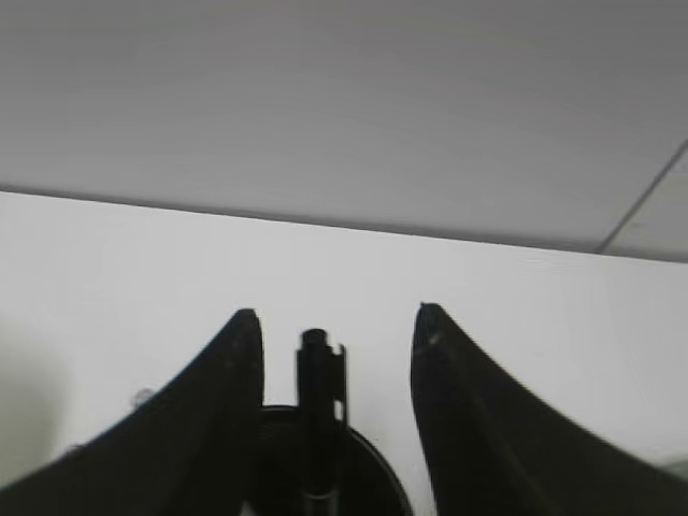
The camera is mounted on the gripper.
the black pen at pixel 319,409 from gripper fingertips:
1.3 in
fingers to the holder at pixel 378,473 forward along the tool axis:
0.3 in
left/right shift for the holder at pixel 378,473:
right: 0.4 in
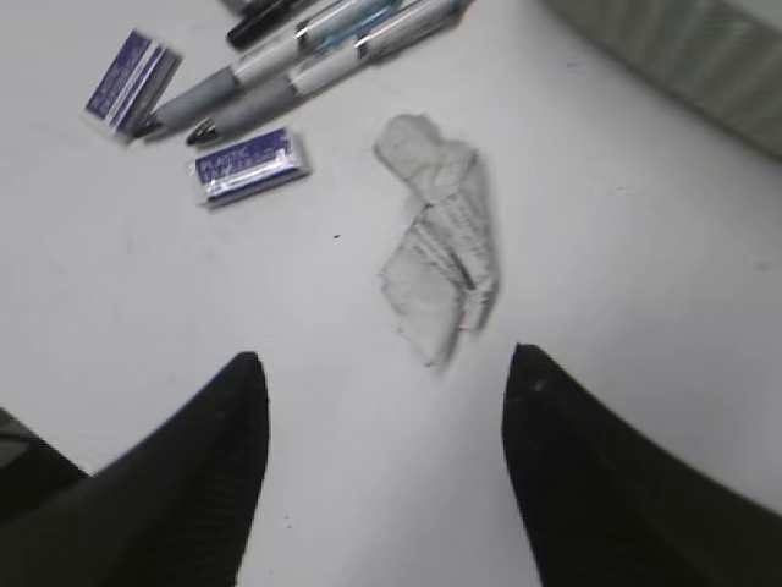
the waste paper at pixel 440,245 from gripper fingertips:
4.9 in
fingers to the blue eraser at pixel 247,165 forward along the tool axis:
5.9 in
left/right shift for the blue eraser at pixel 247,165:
left: 2.2 in
